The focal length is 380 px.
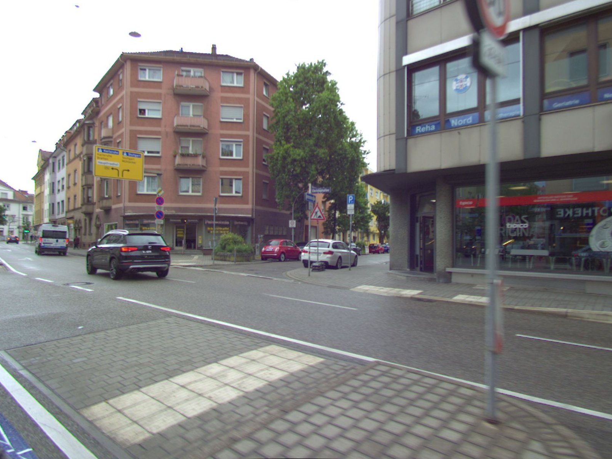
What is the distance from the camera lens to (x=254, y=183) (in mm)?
34094

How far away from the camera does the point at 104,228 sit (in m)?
36.9

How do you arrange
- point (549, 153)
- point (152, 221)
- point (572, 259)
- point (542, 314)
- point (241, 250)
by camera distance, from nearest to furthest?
1. point (542, 314)
2. point (549, 153)
3. point (572, 259)
4. point (241, 250)
5. point (152, 221)

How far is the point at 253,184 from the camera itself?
3408 cm

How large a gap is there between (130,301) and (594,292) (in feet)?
39.6

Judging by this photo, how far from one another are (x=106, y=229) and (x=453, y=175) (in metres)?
34.2

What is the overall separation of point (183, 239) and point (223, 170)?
875 centimetres

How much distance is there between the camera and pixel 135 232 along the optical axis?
3218 cm

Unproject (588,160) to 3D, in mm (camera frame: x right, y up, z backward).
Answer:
(6954, 1662, -9581)

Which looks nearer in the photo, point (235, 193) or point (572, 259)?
point (572, 259)

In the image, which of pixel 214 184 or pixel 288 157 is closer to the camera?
pixel 288 157

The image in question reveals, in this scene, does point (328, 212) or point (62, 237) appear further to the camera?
point (328, 212)

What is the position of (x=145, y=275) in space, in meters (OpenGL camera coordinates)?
(-4.87, -1.36, -11.43)

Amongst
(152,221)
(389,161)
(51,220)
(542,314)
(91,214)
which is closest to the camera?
(542,314)

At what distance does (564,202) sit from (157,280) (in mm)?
11931

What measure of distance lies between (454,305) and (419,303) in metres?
0.87

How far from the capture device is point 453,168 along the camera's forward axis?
36.5ft

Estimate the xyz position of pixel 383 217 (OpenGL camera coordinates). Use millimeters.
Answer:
(13043, 1965, -64627)

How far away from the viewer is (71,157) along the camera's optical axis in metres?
50.5

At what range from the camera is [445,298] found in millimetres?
10899

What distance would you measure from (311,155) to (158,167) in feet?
43.6

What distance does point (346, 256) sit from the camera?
2005 cm

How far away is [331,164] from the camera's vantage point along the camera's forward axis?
3507cm
